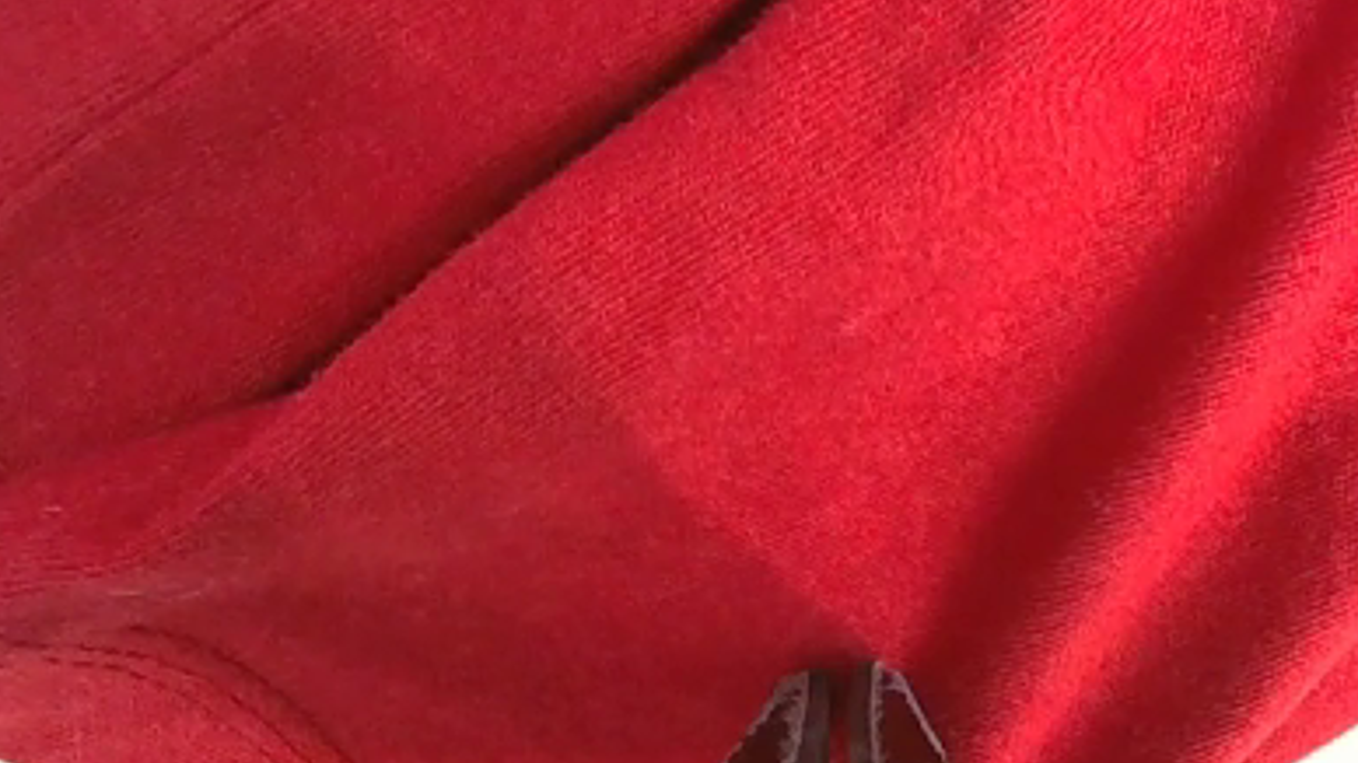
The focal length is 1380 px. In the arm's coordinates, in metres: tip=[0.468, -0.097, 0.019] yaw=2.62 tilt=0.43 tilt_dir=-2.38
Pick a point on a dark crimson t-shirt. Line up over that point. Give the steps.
Dark crimson t-shirt: pixel (936, 208)
Going straight down, the gripper lands at: (833, 699)
Gap right in the image ≈ 0.008 m
Gap up in the image ≈ 0.055 m
Image right, in the arm's axes = (cos(yaw), sin(yaw)) = (cos(2.62), sin(2.62)) = (-0.867, 0.498)
Image up, in the arm's axes = (-sin(yaw), cos(yaw)) = (-0.498, -0.867)
Move = gap right × image right + gap up × image up = 0.008 × (-0.867, 0.498) + 0.055 × (-0.498, -0.867) = (-0.034, -0.044) m
Target = tip + move = (0.468, -0.097) + (-0.034, -0.044) = (0.434, -0.141) m
Length of the move = √((-0.034)² + (-0.044)²) = 0.056 m
Lined up already (within 0.02 m)? 0.056 ≥ 0.02, so no
